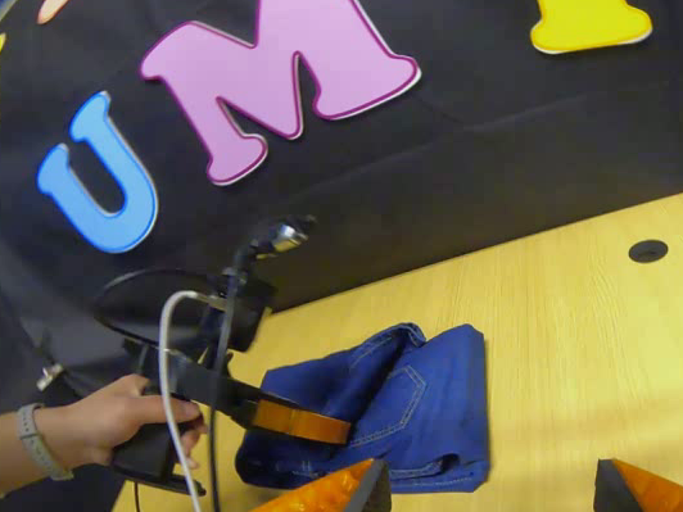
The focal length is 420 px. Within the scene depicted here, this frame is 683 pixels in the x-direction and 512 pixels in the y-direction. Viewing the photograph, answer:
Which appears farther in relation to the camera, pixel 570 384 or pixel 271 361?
pixel 271 361

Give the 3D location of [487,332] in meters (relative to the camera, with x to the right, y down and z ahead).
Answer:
(0.183, 0.111, 0.487)

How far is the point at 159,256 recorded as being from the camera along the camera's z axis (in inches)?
32.12

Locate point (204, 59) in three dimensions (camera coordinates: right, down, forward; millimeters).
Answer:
(-232, -329, 535)

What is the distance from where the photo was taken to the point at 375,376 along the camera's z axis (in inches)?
19.30

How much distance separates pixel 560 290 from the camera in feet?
1.533

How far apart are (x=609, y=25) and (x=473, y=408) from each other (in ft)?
1.805

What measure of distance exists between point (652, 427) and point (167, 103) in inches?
31.29

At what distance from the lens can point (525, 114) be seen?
0.481 meters

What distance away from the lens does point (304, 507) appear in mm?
108

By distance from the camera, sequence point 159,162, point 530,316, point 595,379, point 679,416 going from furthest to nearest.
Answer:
point 159,162 > point 530,316 > point 595,379 > point 679,416

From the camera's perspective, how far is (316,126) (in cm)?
57.3

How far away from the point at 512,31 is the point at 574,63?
93 millimetres

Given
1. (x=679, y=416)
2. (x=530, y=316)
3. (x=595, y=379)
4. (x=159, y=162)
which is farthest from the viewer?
(x=159, y=162)

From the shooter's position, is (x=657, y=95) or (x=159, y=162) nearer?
(x=657, y=95)

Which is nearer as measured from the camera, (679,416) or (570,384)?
(679,416)

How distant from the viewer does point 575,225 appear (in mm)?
565

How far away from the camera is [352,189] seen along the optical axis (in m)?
0.632

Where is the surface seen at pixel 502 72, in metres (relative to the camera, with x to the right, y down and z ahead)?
(0.184, -0.275, 0.453)

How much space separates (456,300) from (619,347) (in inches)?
10.70

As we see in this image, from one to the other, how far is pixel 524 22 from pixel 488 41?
55 millimetres

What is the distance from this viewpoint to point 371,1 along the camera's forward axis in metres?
0.435

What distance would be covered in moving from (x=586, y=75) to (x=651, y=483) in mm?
529
